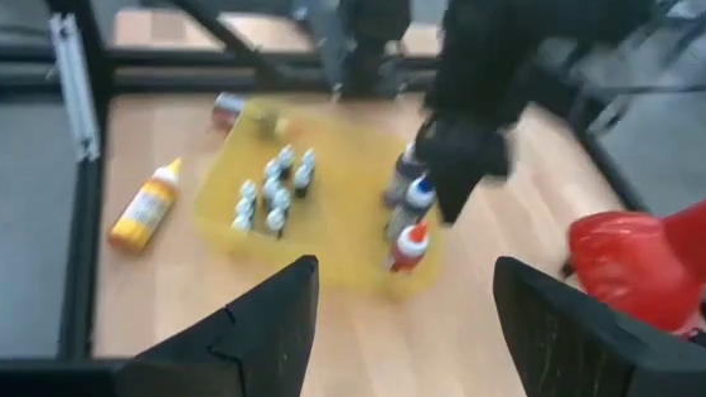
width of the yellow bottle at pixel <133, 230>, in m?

I'd estimate 0.035 meters.

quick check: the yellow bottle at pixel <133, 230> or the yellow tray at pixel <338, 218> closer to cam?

The yellow bottle sits closer.

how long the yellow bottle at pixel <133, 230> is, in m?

My estimate is 0.115 meters.

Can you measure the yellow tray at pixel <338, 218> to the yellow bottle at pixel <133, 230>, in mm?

Around 219 millimeters, point to point.

